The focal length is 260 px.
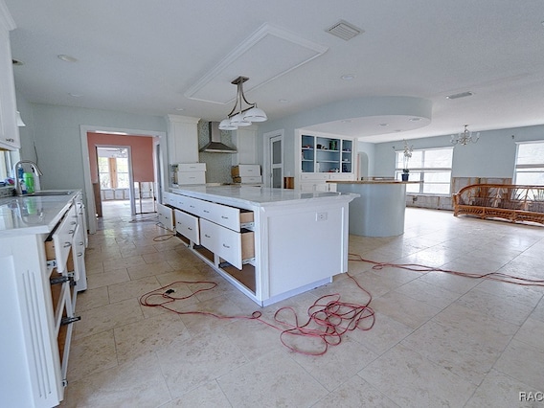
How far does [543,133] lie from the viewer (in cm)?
593

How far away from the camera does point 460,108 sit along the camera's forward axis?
182 inches

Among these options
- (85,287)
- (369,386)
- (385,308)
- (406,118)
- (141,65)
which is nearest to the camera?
(369,386)

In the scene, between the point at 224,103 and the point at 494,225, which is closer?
the point at 224,103

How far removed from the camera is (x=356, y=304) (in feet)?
7.00

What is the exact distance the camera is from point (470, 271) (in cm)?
280

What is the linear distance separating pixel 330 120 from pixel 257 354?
403cm

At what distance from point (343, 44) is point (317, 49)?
25cm

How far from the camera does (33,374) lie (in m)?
1.12

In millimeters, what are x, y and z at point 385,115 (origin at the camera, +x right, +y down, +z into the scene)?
(1816, -1412, 4074)

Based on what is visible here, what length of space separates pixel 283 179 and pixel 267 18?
398 cm

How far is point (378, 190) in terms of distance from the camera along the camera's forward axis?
436 centimetres

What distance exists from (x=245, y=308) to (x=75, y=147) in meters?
4.66

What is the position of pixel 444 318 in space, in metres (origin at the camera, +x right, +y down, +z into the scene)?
(1.30, 0.86, 1.90)

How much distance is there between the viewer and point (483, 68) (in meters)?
2.87

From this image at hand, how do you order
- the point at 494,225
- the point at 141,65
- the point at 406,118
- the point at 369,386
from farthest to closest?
the point at 494,225 > the point at 406,118 > the point at 141,65 > the point at 369,386

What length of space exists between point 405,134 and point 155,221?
7246 mm

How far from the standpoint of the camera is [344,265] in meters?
2.52

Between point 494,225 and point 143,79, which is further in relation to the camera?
point 494,225

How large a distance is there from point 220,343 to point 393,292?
157 centimetres

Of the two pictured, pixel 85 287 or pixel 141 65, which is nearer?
pixel 85 287

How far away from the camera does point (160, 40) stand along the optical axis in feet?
7.86

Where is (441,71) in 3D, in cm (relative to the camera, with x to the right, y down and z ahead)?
(200, -157, 299)
